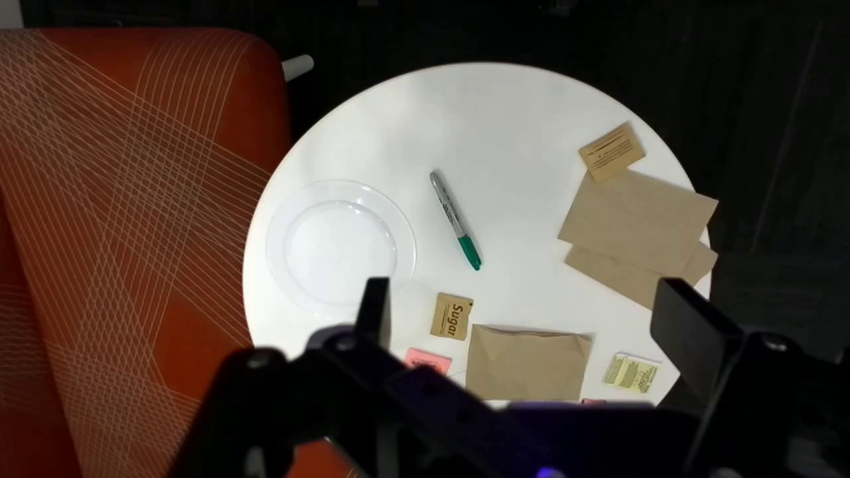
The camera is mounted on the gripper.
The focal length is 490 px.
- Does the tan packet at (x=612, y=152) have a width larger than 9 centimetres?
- No.
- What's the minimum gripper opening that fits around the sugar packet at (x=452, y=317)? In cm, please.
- 4.7 centimetres.
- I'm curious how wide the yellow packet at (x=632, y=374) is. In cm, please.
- 6.6 centimetres.
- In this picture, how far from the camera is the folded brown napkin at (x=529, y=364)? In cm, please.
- 66.4 centimetres.
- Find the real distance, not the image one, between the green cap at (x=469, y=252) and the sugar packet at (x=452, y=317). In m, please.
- 0.098 metres.
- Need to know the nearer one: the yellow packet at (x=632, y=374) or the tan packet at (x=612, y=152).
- The tan packet.
